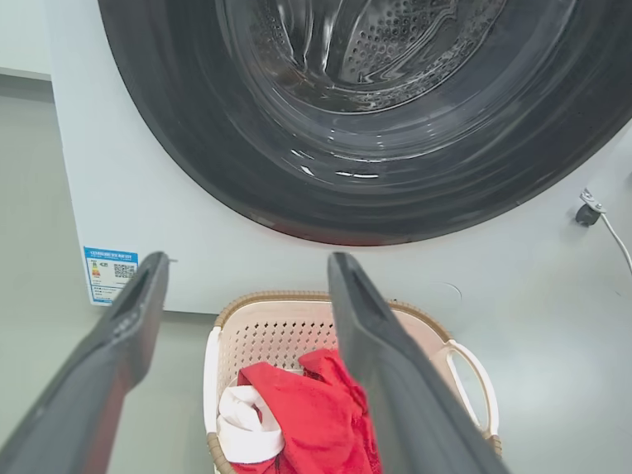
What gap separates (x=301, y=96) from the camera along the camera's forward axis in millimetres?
423

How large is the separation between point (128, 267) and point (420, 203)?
371 millimetres

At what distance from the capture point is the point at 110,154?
1.315ft

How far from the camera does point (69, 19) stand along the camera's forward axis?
31.9 centimetres

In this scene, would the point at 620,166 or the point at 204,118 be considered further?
the point at 620,166

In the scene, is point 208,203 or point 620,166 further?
point 620,166

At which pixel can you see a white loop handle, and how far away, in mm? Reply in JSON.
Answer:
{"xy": [210, 383], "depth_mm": 402}

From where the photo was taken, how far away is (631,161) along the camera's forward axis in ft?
5.670

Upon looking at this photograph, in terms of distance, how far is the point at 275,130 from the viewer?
1.354 feet

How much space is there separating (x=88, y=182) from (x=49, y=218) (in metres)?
0.367

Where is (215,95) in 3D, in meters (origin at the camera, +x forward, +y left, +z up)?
(0.373, 0.093, 0.133)

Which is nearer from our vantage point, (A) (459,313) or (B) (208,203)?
(B) (208,203)

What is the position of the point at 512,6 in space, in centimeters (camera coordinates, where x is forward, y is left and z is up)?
(40.9, -18.2, 21.5)

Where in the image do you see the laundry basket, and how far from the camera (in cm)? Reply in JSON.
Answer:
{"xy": [277, 329], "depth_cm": 53.6}

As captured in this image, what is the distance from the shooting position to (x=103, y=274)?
0.507 metres

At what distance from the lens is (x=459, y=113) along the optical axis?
457 mm

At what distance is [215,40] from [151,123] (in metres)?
0.094

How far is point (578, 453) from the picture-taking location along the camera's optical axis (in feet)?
2.106

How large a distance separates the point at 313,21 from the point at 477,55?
0.564ft
